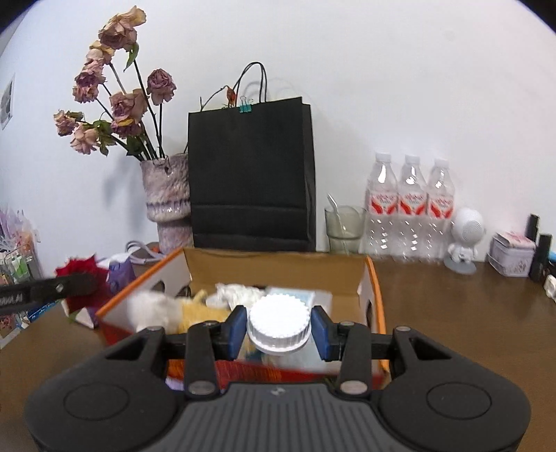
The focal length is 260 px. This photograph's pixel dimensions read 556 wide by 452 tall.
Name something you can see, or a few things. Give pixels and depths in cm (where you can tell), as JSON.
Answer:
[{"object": "white figurine", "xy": [464, 239], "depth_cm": 44.1}, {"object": "pale blue packet", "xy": [296, 293]}, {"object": "black paper bag", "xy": [251, 173], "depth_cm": 47.6}, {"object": "tin", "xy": [513, 253]}, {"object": "glass", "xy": [343, 226]}]

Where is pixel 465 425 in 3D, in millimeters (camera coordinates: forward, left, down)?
(34, -39, 37)

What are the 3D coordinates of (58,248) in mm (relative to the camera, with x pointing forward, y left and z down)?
(1007, 1182, -12)

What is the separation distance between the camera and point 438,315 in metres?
0.345

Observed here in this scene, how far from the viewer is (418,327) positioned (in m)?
0.328

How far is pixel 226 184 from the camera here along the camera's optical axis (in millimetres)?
498

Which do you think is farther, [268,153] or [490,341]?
[268,153]

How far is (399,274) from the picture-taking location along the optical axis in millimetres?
479

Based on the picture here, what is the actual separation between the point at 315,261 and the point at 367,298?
0.106 meters

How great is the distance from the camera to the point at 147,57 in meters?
0.514

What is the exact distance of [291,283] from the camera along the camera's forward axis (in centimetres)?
43.2

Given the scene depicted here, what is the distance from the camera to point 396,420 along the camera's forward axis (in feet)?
0.136

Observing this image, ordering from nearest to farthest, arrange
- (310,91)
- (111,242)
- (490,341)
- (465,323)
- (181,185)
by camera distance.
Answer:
(490,341) → (465,323) → (310,91) → (181,185) → (111,242)

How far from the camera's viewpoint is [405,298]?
1.310 feet

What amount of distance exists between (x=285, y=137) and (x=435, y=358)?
42.9 cm

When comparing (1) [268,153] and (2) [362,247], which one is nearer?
(1) [268,153]

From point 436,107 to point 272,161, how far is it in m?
0.375

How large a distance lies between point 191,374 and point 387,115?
1.844 feet
